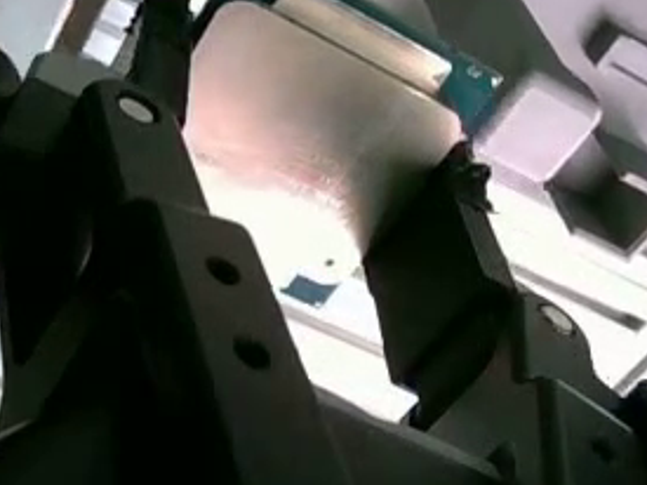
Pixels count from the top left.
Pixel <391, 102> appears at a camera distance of 14.1 centimeters.
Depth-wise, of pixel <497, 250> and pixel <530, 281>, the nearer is pixel <497, 250>.
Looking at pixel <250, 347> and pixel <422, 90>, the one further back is pixel <422, 90>.
